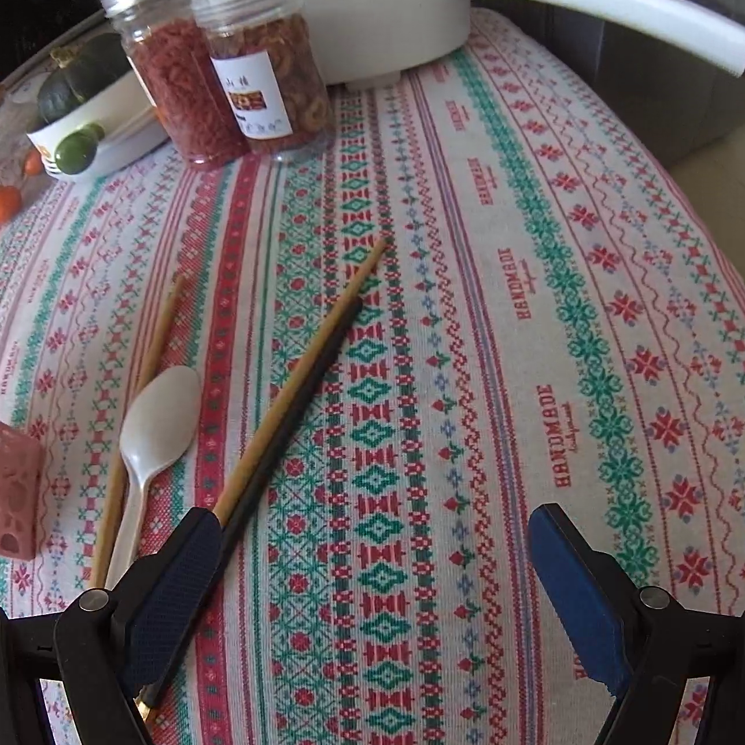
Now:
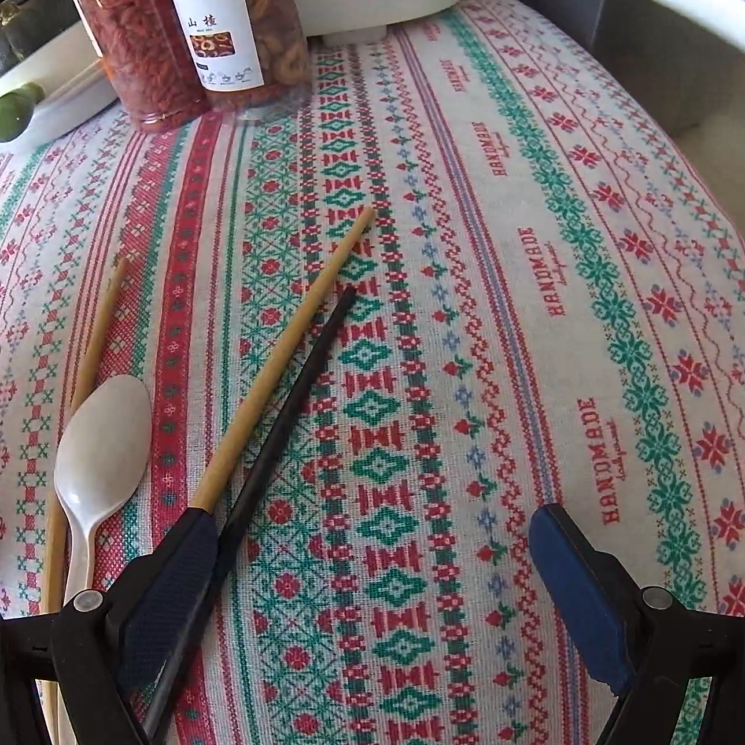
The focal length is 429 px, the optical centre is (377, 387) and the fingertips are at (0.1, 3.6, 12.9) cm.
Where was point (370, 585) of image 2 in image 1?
[359, 525]
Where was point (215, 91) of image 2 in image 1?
[252, 138]
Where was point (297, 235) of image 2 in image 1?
[319, 259]
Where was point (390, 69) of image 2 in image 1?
[401, 112]
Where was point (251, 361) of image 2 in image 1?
[280, 355]
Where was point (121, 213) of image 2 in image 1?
[178, 239]
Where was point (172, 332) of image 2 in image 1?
[220, 333]
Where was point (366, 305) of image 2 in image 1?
[370, 312]
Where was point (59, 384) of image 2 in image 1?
[126, 373]
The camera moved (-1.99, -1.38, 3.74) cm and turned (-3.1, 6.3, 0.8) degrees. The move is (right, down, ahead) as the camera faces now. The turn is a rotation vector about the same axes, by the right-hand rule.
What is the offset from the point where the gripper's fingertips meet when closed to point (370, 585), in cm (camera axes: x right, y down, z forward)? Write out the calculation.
In image 1: (359, 525)
Lens distortion: too large to triangulate
Depth by eye ≈ 11.1 cm
Right of the camera ≈ -0.2 cm
Down from the camera ≈ 5.5 cm
From the fingertips = (right, down, depth) − fingertips = (-0.2, 5.5, 11.1) − (0.1, 3.6, 12.9) = (-0.3, 1.9, -1.8) cm
Between the fingers? maybe
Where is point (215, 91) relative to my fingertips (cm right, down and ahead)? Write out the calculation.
In image 1: (252, 138)
Lens distortion: too large to triangulate
Depth by eye ≈ 16.2 cm
Right of the camera ≈ -8.0 cm
Down from the camera ≈ -14.5 cm
From the fingertips = (right, down, depth) − fingertips = (-8.0, -14.5, 16.2) − (0.1, 3.6, 12.9) = (-8.1, -18.1, 3.3) cm
Between the fingers? no
